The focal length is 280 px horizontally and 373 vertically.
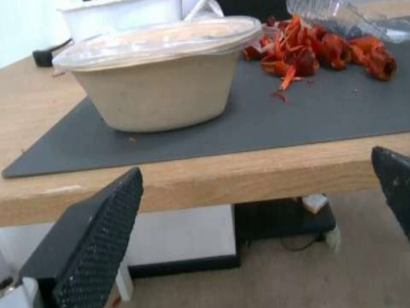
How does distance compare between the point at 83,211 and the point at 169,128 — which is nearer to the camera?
the point at 83,211

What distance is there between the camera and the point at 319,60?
0.369m

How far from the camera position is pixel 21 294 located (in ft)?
0.219

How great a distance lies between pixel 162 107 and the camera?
0.262 meters

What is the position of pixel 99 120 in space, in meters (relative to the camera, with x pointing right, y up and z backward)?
(-0.126, 0.031, -0.345)

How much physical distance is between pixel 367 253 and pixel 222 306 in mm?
621

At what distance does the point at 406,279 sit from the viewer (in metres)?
0.976

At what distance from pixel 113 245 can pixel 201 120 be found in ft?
0.633

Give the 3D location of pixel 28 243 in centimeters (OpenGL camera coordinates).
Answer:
(-68.4, -26.1, -115.3)

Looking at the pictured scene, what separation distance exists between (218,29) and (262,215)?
3.440 feet

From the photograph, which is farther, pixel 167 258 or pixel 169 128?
pixel 167 258

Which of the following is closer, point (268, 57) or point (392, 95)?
point (392, 95)

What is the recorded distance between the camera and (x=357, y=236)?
116.7cm

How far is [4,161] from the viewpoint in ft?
1.000

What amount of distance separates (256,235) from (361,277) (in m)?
0.428

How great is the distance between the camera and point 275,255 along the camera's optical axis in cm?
117.7

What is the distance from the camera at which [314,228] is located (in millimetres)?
1173
